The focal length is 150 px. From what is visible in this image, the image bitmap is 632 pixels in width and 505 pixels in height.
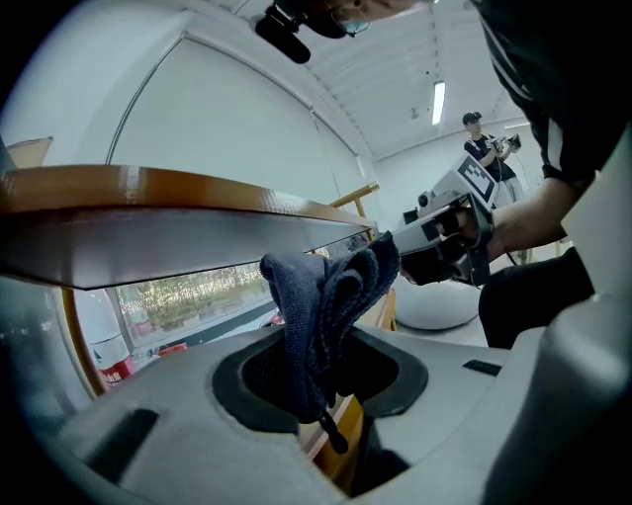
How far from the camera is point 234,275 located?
2.305ft

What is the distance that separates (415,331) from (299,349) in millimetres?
1033

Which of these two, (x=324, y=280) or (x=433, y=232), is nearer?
(x=324, y=280)

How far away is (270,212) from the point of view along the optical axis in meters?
0.109

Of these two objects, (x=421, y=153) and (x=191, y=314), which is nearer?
(x=191, y=314)

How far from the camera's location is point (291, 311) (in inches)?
3.24

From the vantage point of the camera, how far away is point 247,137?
2.483ft

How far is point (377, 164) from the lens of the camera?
351.5 cm

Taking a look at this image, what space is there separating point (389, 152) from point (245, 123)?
407.7cm

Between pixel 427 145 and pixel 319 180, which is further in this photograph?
pixel 427 145

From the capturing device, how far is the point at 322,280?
0.098 metres

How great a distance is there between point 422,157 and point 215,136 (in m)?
4.336

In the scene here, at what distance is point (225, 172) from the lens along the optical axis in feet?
2.049

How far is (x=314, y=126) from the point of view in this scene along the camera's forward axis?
1.606 meters

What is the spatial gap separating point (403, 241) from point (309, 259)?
0.110 metres

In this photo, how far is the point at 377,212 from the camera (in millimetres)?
3020

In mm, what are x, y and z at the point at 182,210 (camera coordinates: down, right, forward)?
(-22, -70, 61)

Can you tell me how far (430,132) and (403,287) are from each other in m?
4.094

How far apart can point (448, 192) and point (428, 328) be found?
3.002ft

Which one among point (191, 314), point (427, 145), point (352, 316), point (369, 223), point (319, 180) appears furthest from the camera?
point (427, 145)

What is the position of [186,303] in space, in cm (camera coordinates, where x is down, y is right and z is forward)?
(21.7, -54.1, 49.1)

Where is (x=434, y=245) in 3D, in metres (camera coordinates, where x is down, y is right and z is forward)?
(-0.007, 0.125, 0.134)

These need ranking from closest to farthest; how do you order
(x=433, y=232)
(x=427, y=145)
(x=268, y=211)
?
(x=268, y=211) < (x=433, y=232) < (x=427, y=145)
